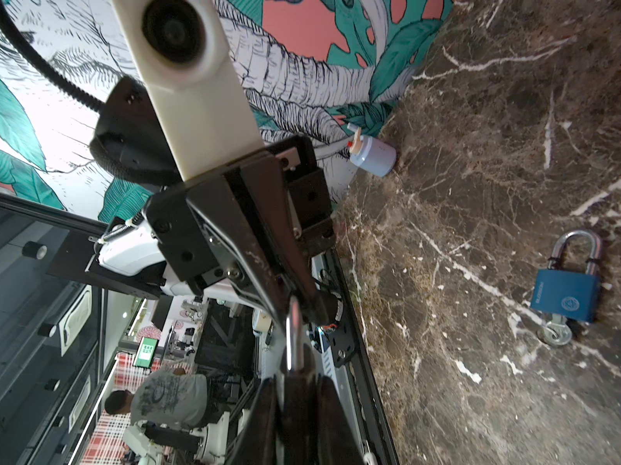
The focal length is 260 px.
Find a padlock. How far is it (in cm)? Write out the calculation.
Pixel: (566, 291)
Opposite edges: (561, 314), (580, 229)
Size in the image = sqrt((580 - 561)^2 + (314 - 229)^2) = 87 px
Real size ≈ 7.1 cm
Depth = focal length * real size / size in the image = 260 * 7.1 / 87 = 21.2 cm
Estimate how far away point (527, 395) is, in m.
0.225
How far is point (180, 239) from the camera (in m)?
0.143
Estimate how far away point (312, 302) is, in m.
0.086
